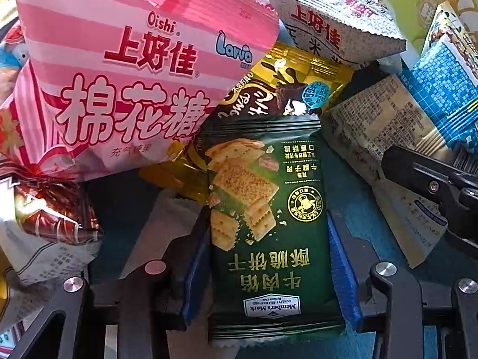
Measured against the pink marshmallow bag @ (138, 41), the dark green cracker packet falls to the right in the image.
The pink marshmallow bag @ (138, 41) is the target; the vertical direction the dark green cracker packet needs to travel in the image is up.
